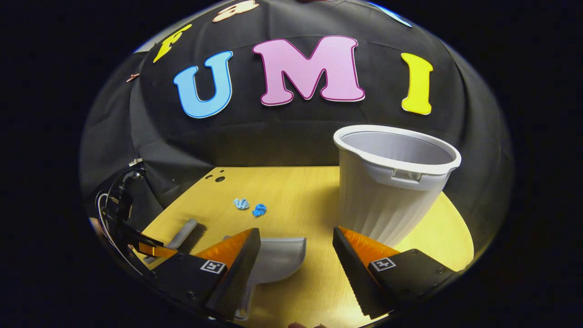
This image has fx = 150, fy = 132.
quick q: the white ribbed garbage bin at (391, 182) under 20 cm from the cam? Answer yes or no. Yes
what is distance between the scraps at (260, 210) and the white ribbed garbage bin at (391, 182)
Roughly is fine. Roughly 36 cm
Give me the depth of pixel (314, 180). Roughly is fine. Roughly 55 cm
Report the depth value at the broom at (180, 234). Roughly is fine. Roughly 27 cm
